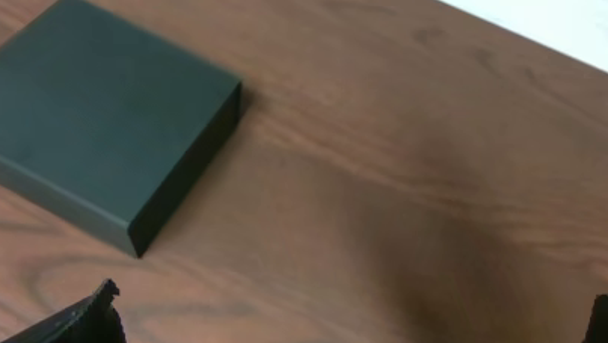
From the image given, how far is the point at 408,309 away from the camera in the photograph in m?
0.488

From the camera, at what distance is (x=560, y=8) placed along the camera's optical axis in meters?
0.661

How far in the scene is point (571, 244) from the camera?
55.4cm

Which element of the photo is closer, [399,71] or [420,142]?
[420,142]

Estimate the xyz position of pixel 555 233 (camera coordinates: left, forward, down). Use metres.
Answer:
(-0.300, 0.557, 0.074)

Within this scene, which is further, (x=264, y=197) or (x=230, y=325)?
(x=264, y=197)

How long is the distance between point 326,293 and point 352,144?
180 millimetres

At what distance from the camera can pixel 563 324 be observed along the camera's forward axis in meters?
0.504

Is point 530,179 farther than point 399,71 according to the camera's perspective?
No

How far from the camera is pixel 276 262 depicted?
492 mm

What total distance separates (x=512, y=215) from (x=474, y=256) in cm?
7.9

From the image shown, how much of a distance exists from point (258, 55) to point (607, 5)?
485mm

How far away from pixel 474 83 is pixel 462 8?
0.148 meters

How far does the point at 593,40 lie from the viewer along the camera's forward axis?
680mm

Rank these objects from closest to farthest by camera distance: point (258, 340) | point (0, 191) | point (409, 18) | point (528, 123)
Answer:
point (258, 340), point (0, 191), point (528, 123), point (409, 18)

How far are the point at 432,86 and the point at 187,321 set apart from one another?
0.411 metres

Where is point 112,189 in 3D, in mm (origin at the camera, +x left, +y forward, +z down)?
(154, 413, 14)

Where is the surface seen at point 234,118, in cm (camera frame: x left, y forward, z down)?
(7.3, 53.8, -5.7)

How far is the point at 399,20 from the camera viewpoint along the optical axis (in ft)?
2.257

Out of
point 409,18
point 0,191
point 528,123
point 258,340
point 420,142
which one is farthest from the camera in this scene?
point 409,18

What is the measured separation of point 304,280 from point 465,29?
45.2 centimetres

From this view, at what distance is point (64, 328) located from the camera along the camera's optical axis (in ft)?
0.280

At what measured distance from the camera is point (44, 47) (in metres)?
0.469
